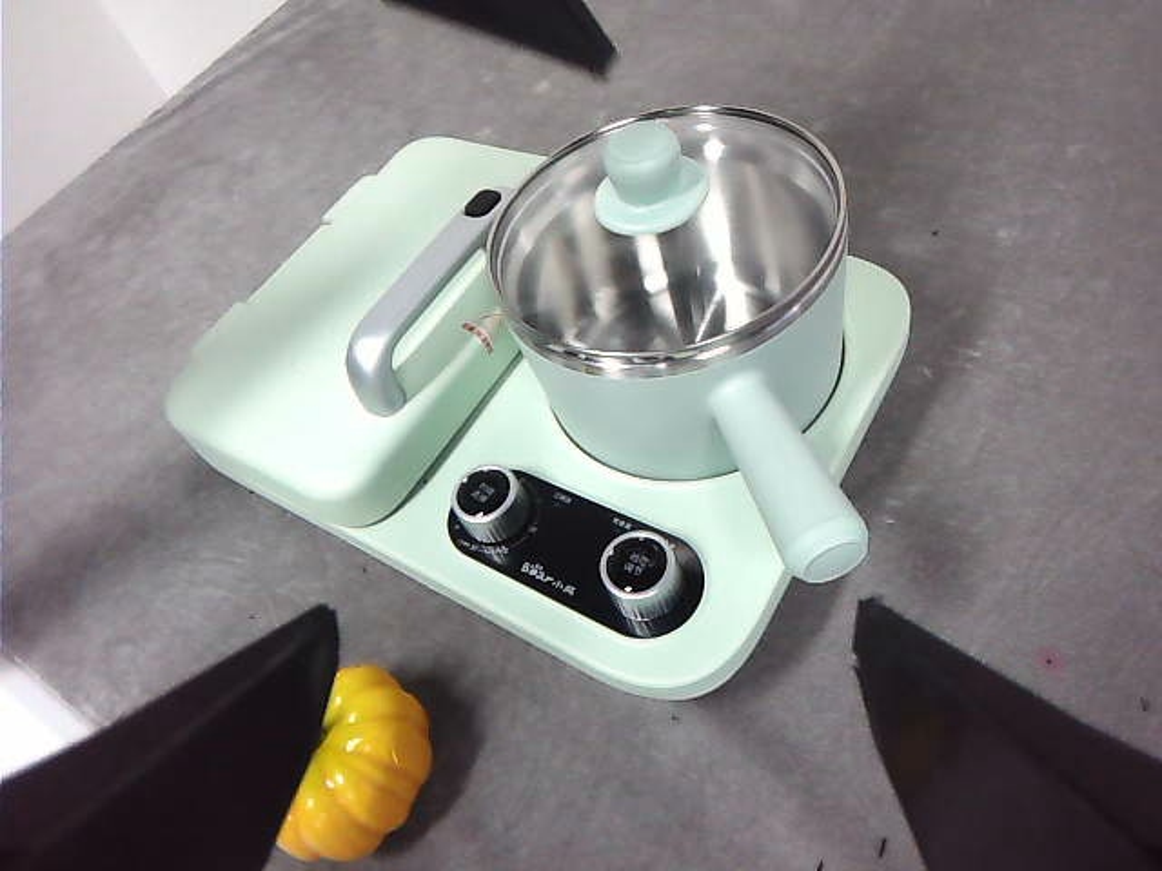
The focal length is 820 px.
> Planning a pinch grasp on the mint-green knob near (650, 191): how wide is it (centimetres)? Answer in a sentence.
The mint-green knob near (650, 191) measures 4 cm across.
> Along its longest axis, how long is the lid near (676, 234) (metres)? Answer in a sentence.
Judging from the image, the lid near (676, 234) is about 0.15 m long.
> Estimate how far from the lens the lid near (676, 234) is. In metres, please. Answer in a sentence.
Measured from the camera, the lid near (676, 234) is 0.35 m away.
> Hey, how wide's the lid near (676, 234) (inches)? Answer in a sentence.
Measured across, the lid near (676, 234) comes to 4 in.
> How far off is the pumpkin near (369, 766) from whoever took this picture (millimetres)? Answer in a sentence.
The camera sees the pumpkin near (369, 766) at a depth of 348 mm.
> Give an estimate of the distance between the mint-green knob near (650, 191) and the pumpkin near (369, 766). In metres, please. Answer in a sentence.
Between the mint-green knob near (650, 191) and the pumpkin near (369, 766), the distance is 0.27 m.
